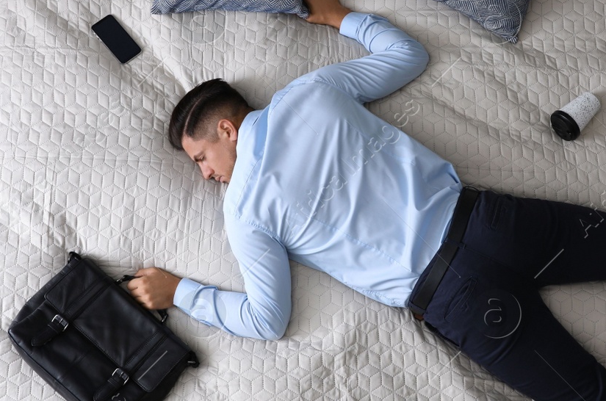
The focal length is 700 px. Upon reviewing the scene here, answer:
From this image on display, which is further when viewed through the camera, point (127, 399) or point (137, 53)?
point (137, 53)

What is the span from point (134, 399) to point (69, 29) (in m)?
0.98

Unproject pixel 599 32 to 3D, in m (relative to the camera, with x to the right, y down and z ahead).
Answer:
(0.82, -0.46, 1.87)

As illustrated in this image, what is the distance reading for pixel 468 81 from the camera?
6.04 feet

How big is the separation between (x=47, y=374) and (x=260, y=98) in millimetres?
826

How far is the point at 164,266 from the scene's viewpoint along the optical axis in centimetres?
175

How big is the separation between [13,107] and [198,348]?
30.8 inches

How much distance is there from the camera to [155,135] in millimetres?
1822

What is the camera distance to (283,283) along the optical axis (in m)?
1.64

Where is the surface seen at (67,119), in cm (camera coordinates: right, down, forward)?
(-60, -21, 183)

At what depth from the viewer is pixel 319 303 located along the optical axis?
5.56ft

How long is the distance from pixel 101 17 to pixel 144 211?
22.4 inches

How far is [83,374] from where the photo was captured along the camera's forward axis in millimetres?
1650

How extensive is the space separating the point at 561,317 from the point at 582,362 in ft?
0.42

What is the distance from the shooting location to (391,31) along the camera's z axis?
5.98 feet

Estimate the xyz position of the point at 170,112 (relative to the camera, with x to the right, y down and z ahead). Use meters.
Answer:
(-0.34, -0.23, 1.85)

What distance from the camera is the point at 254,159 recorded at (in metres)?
1.65

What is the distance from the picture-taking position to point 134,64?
1893 mm

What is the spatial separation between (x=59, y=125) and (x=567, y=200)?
4.28 ft
